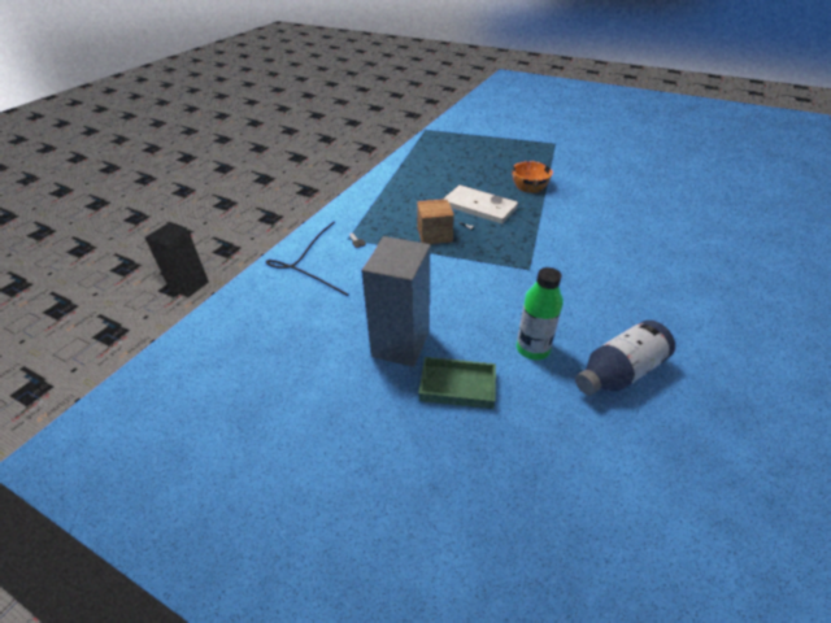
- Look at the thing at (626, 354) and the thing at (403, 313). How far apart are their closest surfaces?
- 8.4 in
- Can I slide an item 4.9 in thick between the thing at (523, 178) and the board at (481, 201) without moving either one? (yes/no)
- no
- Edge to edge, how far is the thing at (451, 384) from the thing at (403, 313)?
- 0.5 in
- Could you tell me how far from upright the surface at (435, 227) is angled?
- 0°
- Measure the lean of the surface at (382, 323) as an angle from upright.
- 0°
